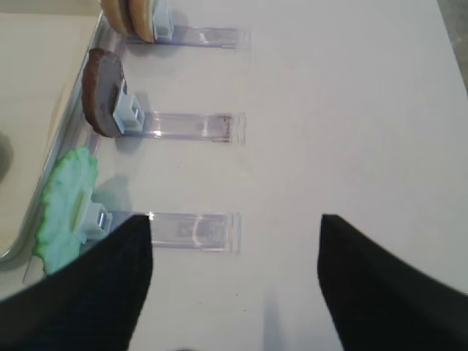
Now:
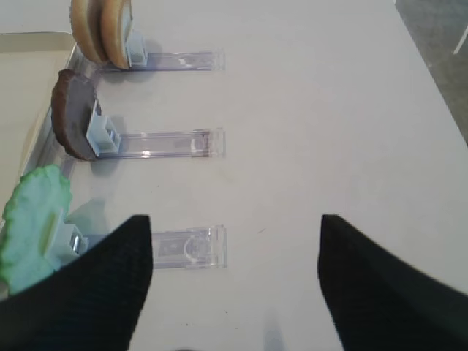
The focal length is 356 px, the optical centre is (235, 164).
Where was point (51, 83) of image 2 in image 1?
[79, 53]
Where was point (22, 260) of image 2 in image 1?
[55, 238]
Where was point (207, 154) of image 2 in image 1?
[227, 139]
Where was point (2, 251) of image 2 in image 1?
[39, 231]
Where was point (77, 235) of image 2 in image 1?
[103, 212]
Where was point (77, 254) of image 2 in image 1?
[102, 230]
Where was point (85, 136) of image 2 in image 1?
[112, 115]
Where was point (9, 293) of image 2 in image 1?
[44, 269]
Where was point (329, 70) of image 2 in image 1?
[356, 58]
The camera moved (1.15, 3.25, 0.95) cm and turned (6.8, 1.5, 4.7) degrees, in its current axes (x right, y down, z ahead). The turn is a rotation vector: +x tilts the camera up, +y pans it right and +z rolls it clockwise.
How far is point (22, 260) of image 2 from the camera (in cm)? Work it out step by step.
In image 1: (55, 238)
Lens distortion: small
Corrected for the turn = (55, 238) rotated by (-6.8, -1.5, -4.7) degrees = (45, 301)
Shift in y = 301 - 260 = 41 px
Pixels from centre = 301 - 164 = 137 px
Depth = (focal length * move down - pixels from centre * move ahead) / shift = (356 * 3.25 - 137 * 0.95) / 41 = (1157 - 130.15) / 41 = 1026.85 / 41 = 25.0 cm
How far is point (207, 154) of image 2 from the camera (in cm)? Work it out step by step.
In image 1: (227, 139)
Lens distortion: small
Corrected for the turn = (227, 139) rotated by (-6.8, -1.5, -4.7) degrees = (217, 182)
Shift in y = 182 - 154 = 28 px
Pixels from centre = 182 - 164 = 18 px
Depth = (focal length * move down - pixels from centre * move ahead) / shift = (356 * 3.25 - 18 * 0.95) / 28 = (1157 - 17.1) / 28 = 1139.9 / 28 = 40.7 cm
